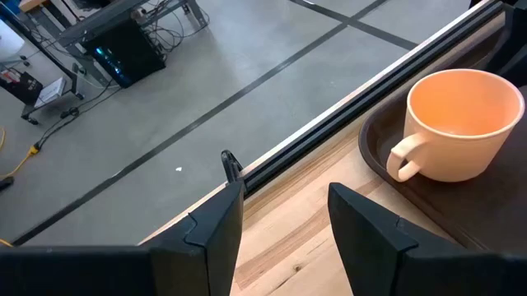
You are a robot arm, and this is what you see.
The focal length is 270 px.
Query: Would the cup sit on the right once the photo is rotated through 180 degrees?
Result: no
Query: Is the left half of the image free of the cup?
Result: yes
